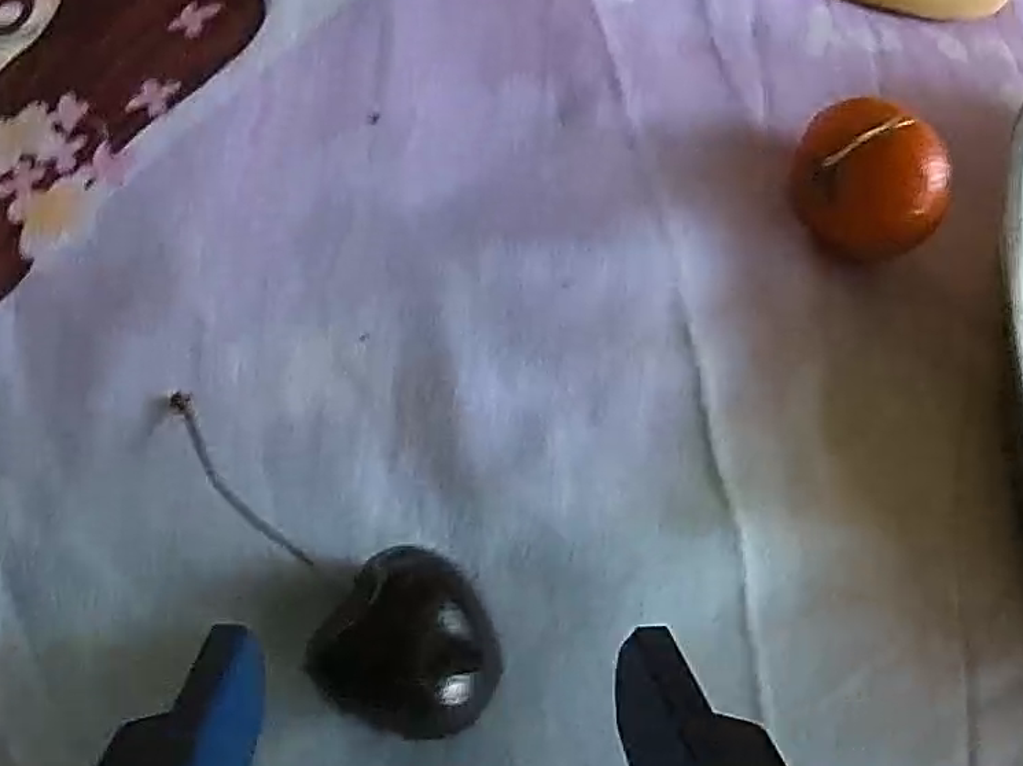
Is the dark cherry at (403, 655)'s width under 0.01 m?
[A] No
[B] Yes
A
From this vantage point, how far off is the smaller tangerine at (867, 184)?
[A] 0.075 m
[B] 0.017 m
[C] 0.159 m
[D] 0.036 m
C
